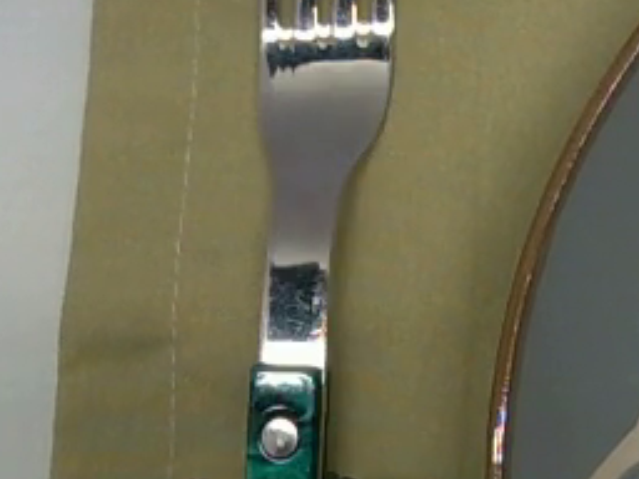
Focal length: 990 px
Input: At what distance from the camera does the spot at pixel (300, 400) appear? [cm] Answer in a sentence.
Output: From the viewpoint of this photo, the spot at pixel (300, 400) is 15.7 cm away.
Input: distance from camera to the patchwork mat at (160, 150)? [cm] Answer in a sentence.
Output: In camera coordinates, the patchwork mat at (160, 150) has a depth of 18.2 cm.
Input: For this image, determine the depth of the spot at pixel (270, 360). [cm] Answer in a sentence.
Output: In this image, the depth of the spot at pixel (270, 360) is roughly 16.3 cm.
